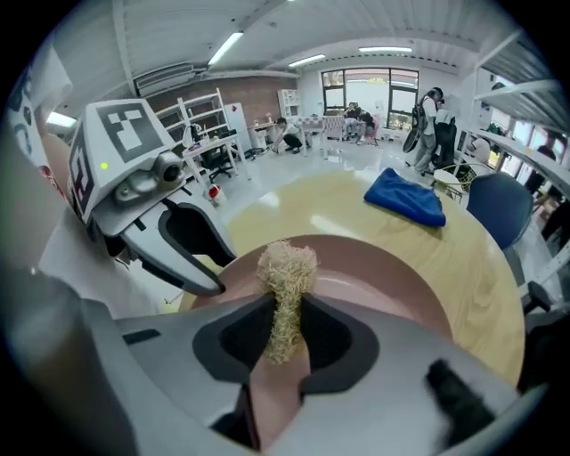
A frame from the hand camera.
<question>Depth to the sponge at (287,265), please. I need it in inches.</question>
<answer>Around 4.4 in.</answer>
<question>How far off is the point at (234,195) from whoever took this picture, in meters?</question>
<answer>The point at (234,195) sits about 1.920 m away.</answer>
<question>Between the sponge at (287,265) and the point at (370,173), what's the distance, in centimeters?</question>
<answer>About 33.0 cm apart.</answer>
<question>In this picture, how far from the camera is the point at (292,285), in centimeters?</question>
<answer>Depth: 10.5 cm.</answer>
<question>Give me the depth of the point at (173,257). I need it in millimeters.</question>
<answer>88 mm.</answer>
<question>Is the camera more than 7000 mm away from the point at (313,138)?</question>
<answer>no</answer>
